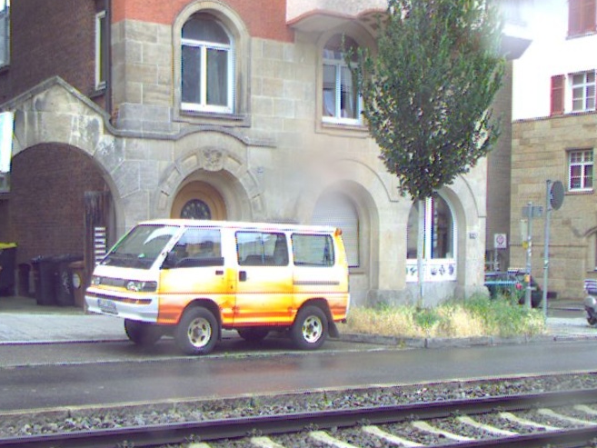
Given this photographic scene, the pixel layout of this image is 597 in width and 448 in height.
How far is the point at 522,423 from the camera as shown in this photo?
364 inches

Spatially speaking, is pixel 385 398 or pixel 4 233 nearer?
pixel 385 398

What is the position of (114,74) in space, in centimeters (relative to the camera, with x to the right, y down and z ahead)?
(-374, -289, 1782)

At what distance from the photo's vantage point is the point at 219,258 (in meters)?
13.5

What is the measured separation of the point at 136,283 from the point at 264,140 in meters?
8.01

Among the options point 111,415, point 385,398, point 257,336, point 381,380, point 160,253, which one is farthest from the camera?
point 257,336

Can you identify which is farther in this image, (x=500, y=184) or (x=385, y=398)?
(x=500, y=184)

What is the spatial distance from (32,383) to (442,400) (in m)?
4.31

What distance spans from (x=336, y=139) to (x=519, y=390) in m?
11.7

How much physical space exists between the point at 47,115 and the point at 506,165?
3068cm

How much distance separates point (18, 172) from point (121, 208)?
204 inches

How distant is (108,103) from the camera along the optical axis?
17930 mm

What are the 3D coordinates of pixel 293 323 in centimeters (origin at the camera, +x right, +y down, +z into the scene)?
(-11, 151, 1441)

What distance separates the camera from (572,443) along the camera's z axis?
26.6 ft

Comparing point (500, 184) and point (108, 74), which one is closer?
point (108, 74)

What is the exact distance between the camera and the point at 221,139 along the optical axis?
1914 cm

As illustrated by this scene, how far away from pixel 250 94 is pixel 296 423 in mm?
12340

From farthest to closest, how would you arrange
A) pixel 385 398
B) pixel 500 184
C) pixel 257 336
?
pixel 500 184
pixel 257 336
pixel 385 398

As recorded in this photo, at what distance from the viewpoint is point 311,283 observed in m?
14.6

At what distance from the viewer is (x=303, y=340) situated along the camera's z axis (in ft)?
47.9

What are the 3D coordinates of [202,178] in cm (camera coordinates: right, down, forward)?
(-213, -95, 1952)

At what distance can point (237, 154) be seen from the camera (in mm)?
19445

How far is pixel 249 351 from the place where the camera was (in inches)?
533
